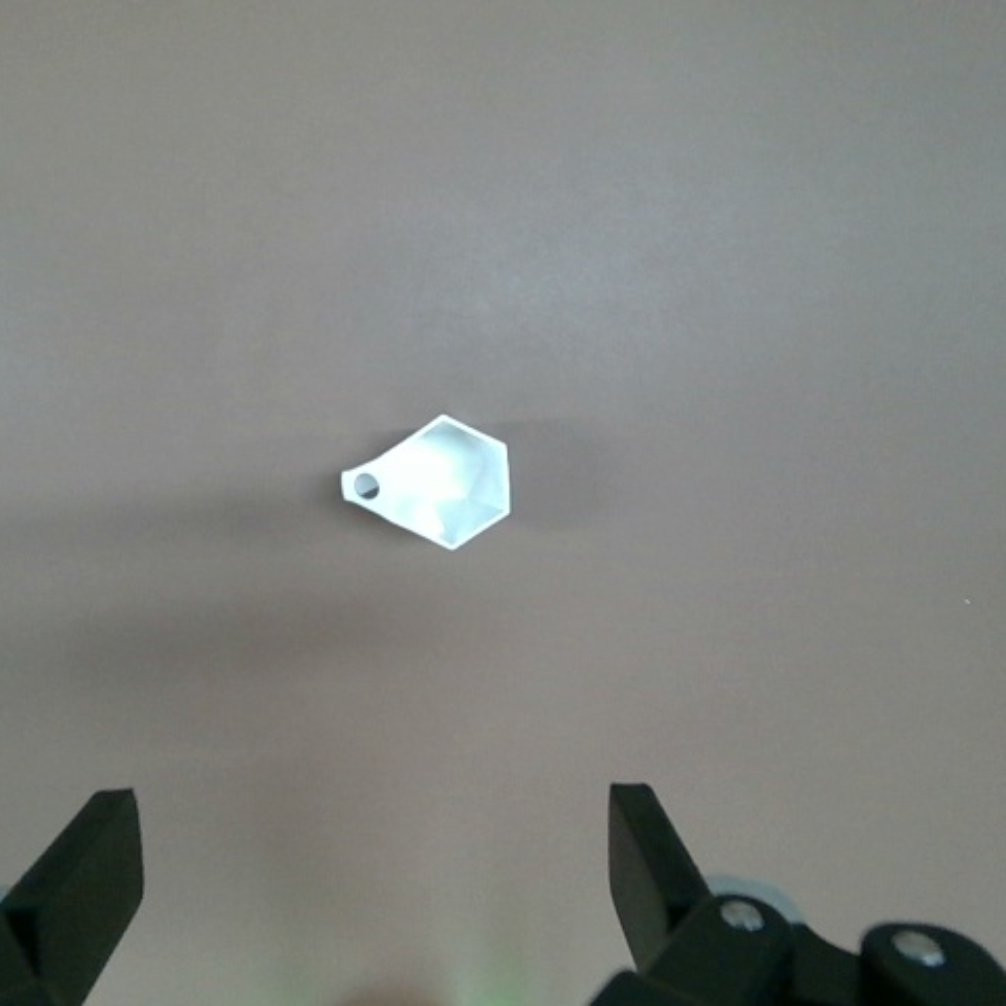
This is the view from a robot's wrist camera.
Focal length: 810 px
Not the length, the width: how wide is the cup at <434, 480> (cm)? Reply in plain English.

Around 9.9 cm, I'd say.

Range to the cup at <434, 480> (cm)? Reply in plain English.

Roughly 60.4 cm from the viewpoint.

